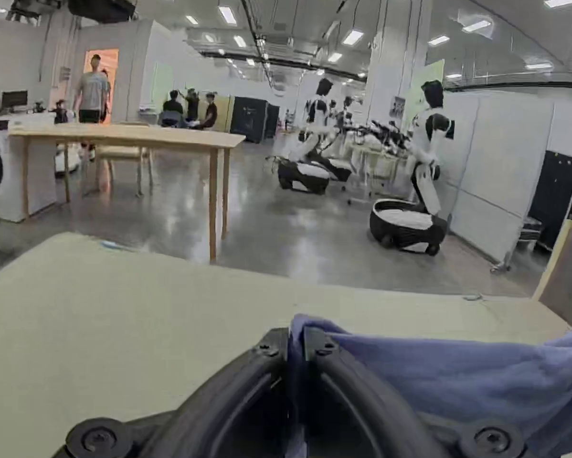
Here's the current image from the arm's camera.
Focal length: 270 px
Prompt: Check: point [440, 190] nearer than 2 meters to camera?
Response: No.

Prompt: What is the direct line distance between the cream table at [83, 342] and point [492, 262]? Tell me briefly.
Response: About 3.16 meters, straight-line.

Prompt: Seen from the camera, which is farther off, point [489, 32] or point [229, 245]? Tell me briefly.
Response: That's point [489, 32].

